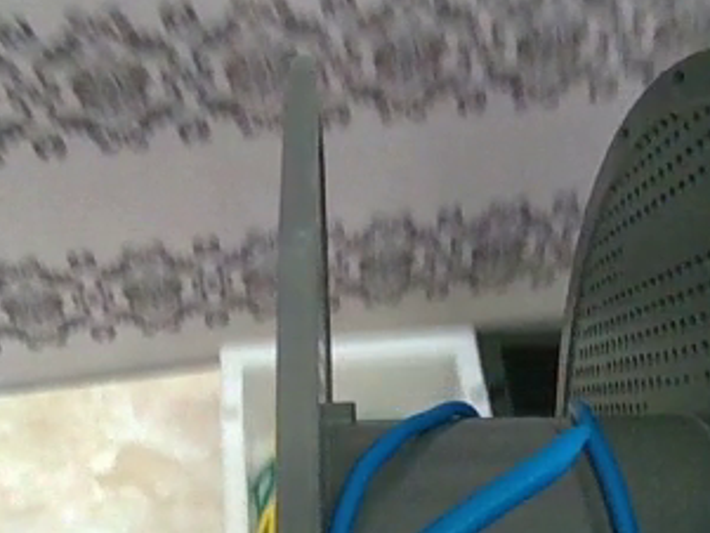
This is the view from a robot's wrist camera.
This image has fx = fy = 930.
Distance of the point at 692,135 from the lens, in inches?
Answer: 6.2 in.
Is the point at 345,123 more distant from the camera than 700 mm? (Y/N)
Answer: N.
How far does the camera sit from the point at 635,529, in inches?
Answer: 5.4 in.
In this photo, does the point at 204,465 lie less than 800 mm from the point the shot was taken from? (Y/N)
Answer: Y.
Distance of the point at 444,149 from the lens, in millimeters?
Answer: 426 mm.
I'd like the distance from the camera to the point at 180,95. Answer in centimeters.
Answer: 37.1 cm.
